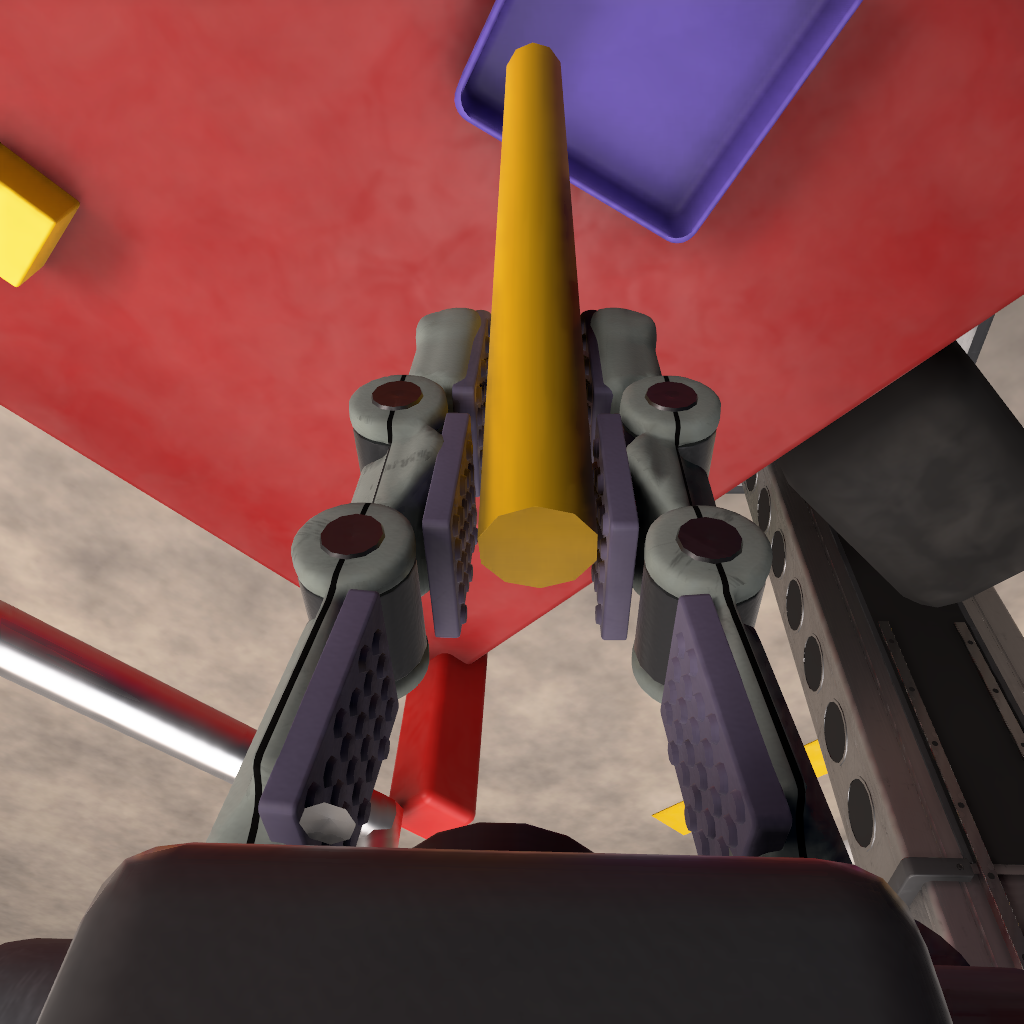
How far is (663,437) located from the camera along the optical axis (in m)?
0.116

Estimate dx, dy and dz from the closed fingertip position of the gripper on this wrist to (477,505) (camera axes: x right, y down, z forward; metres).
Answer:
(-0.027, 0.012, 0.411)

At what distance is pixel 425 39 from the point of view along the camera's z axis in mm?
372

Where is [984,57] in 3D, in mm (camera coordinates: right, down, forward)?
(216, -208, 369)

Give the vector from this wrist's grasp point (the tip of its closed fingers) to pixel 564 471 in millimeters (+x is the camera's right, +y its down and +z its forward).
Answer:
(3, 11, -35)

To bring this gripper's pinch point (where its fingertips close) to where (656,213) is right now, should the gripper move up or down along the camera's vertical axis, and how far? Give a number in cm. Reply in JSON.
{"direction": "up", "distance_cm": 13.4}

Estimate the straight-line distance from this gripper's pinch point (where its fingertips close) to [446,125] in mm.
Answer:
312

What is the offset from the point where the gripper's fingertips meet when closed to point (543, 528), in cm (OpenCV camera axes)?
(0.0, 1.9, -3.7)

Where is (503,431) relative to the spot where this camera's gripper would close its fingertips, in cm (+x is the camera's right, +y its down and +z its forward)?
(-0.5, 0.6, -2.8)

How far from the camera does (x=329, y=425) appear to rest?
512 millimetres

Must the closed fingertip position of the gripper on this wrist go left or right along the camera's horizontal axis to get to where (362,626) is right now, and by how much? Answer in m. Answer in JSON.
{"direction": "left", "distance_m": 0.020}

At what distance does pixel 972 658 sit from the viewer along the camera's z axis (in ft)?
2.608

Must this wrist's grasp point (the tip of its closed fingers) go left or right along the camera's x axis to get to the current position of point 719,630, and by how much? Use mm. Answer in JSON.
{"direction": "right", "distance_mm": 18}

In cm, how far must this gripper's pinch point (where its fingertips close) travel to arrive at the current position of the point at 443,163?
31.4

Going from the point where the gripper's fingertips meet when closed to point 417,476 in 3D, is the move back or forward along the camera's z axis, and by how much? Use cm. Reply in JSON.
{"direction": "back", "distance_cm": 3.0}

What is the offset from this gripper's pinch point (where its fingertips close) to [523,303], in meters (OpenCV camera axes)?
(-0.002, -0.017, -0.007)

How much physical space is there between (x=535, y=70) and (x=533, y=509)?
0.158 metres

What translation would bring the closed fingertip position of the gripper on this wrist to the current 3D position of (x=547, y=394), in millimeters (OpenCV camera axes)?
(1, 0, -24)
